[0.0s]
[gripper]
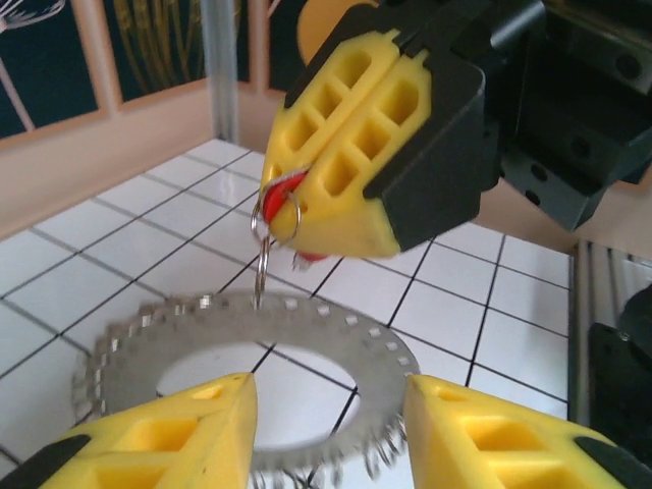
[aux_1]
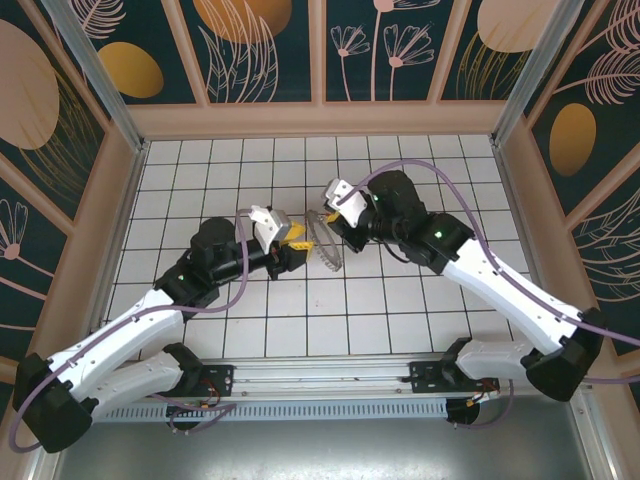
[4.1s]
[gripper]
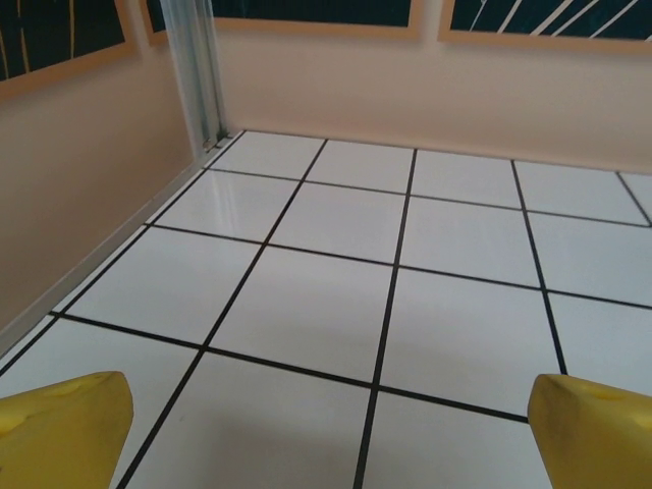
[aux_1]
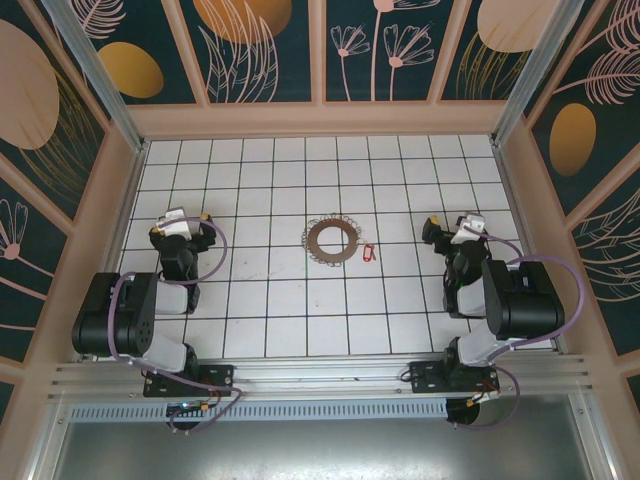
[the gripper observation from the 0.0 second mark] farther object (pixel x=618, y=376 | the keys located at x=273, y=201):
pixel x=618, y=376
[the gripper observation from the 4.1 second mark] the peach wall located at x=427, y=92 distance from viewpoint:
0.44 m
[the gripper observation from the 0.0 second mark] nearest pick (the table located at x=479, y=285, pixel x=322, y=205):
pixel x=322, y=205
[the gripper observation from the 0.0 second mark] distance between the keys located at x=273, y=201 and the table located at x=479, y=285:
0.49 m
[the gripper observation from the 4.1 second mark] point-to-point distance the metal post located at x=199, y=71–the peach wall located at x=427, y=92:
0.27 m
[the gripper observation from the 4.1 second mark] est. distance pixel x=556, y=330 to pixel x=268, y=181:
0.27 m
